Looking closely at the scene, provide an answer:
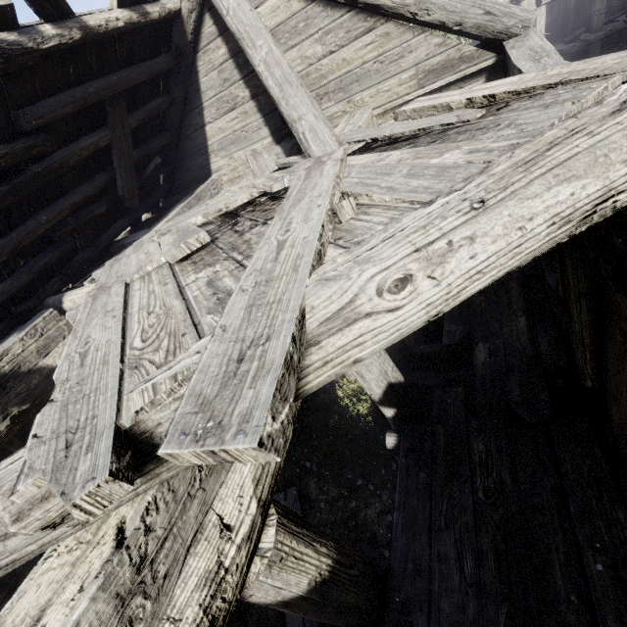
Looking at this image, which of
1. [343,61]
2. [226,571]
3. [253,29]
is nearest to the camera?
[226,571]

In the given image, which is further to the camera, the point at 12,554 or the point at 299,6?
the point at 299,6

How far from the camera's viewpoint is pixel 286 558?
1.93 m

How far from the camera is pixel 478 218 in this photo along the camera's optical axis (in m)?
1.13

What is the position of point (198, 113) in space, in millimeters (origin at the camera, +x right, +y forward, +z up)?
(-2500, 6809, 4351)

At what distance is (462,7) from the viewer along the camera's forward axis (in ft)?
14.8

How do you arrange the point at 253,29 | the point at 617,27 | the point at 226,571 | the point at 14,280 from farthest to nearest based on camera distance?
the point at 617,27 → the point at 14,280 → the point at 253,29 → the point at 226,571

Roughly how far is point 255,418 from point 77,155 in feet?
19.4

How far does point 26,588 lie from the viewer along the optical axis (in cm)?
124

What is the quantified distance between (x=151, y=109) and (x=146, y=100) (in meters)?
0.17

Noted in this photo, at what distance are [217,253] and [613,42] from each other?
24.0 meters

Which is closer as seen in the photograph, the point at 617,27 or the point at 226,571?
the point at 226,571

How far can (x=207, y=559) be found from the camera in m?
1.51

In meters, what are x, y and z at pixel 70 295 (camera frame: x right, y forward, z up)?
(-3.56, 4.59, 0.27)

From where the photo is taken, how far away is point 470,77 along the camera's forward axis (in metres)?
5.17

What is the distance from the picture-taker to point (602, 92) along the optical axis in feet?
5.88

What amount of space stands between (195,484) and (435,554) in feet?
9.46

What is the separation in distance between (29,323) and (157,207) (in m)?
5.00

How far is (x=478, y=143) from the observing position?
6.18 ft

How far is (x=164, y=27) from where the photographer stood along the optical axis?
5.52 meters

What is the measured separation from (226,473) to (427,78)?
642 centimetres

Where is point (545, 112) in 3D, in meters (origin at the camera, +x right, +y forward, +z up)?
(1.37, 1.86, 1.19)

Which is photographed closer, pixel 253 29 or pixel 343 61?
pixel 253 29
